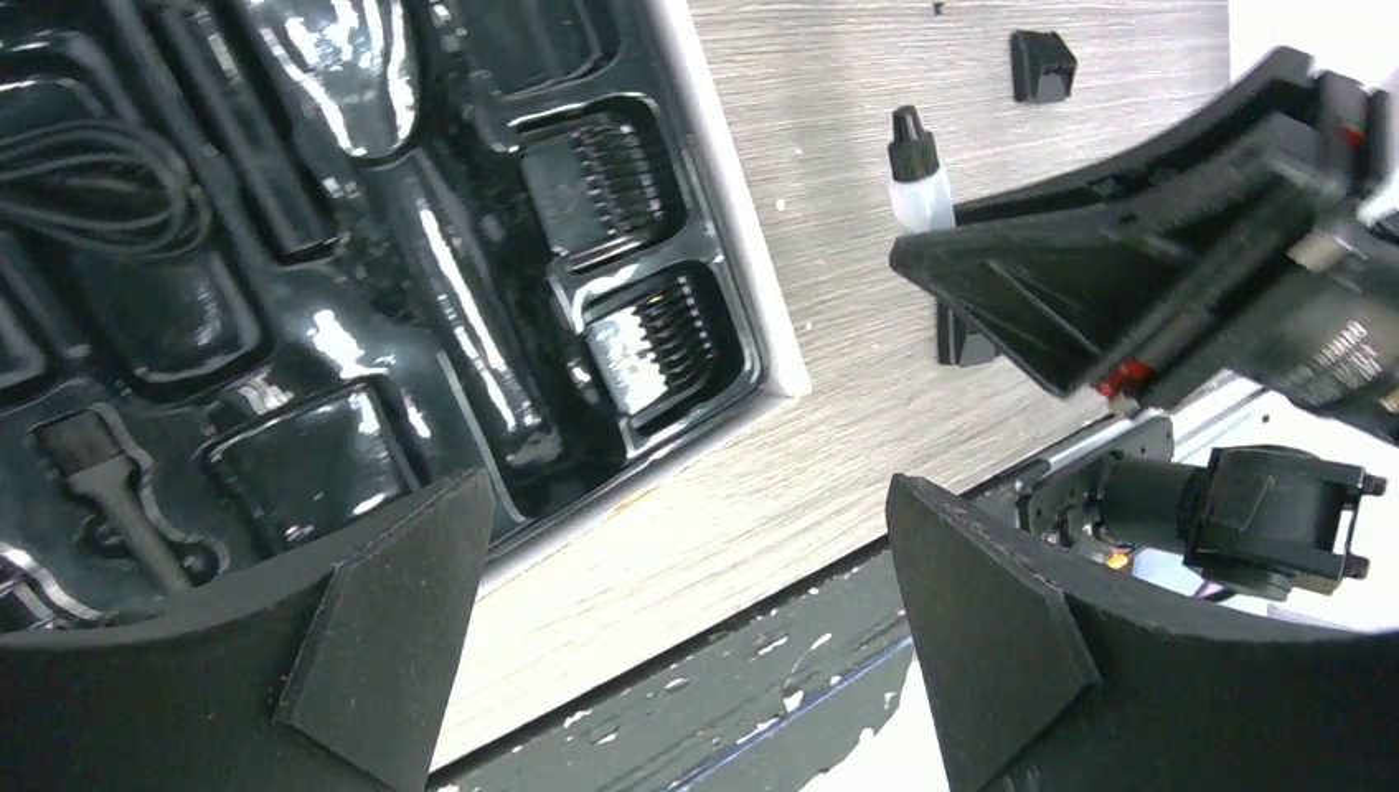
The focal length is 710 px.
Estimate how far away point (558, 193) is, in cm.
23.8
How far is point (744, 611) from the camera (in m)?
0.36
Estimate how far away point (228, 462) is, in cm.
19.2
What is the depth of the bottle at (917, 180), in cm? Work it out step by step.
Real size ~ 4.4 cm
Edge pixels: (906, 106), (926, 231)
Size in the image = sqrt((926 - 906)**2 + (231 - 106)**2) = 127 px
Depth = focal length * real size / size in the image = 710 * 4.4 / 127 = 24.6 cm
